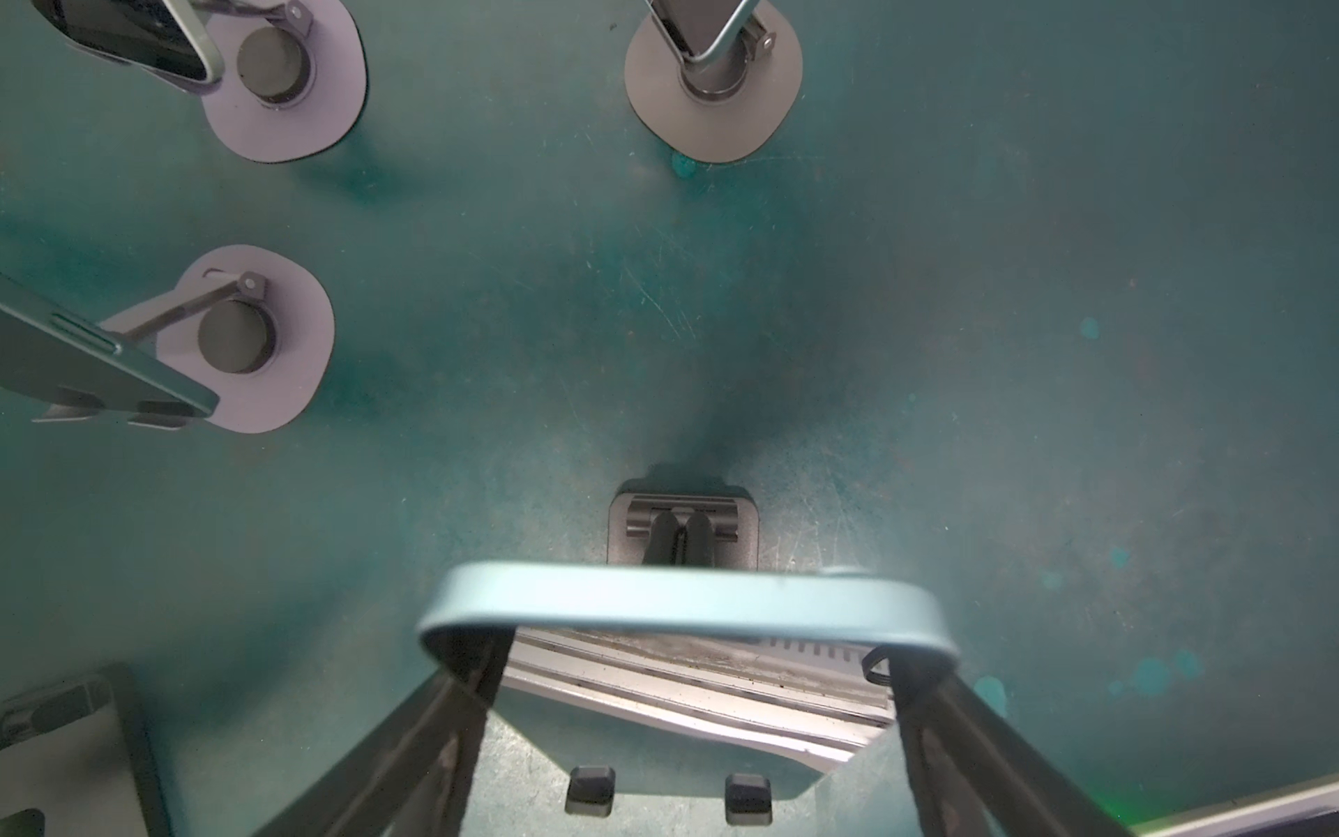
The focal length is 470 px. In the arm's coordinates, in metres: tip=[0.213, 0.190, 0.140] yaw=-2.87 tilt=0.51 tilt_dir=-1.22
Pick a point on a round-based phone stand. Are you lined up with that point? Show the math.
Round-based phone stand: pixel (713, 132)
Spot straight below the gripper: (700, 532)
Error right in the image ≈ 0.006 m
Error up in the image ≈ 0.184 m
Image right, in the arm's axes = (cos(yaw), sin(yaw)) = (cos(-2.87), sin(-2.87)) = (-0.963, -0.268)
Image up, in the arm's axes = (-sin(yaw), cos(yaw)) = (0.268, -0.963)
Move = error right * image right + error up * image up = 0.006 * (-0.963, -0.268) + 0.184 * (0.268, -0.963) = (0.044, -0.179) m
Target = tip + move = (0.213, 0.190) + (0.044, -0.179) = (0.257, 0.011) m
Length of the move = sqrt(0.044^2 + (-0.179)^2) = 0.184 m
Lined up (within 0.02 m)? 0.184 >= 0.02, so no
